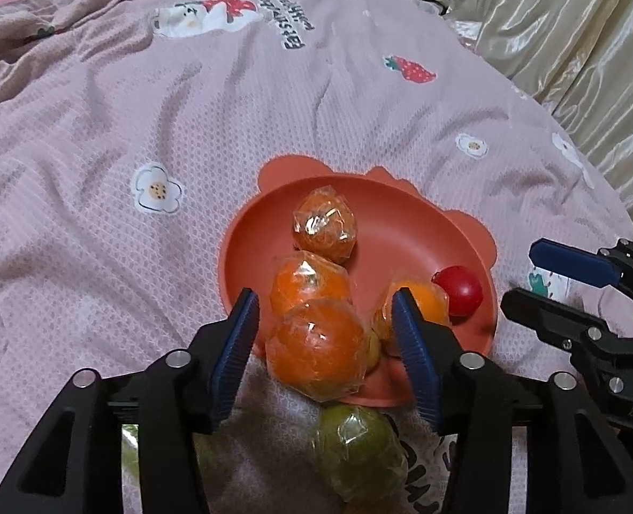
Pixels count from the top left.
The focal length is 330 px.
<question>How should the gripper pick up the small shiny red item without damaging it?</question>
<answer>Grip it gently and avoid squeezing</answer>
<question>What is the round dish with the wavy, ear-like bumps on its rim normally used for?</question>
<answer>Holding or serving food</answer>
<question>Camera-to-orange-red plate @ (431,219) range? Answer in inches. A rough figure will do. Just the number.</question>
<answer>8</answer>
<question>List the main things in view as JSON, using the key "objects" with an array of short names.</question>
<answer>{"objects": ["orange-red plate", "orange fruits in clear wrap", "shiny red round item", "green fruit in clear wrap", "patterned fabric", "shiny beige fabric", "black gripper parts with blue pads"]}</answer>
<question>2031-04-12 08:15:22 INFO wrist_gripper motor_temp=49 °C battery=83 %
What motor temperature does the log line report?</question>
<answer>The log line reports a motor temperature of 49 °C.</answer>
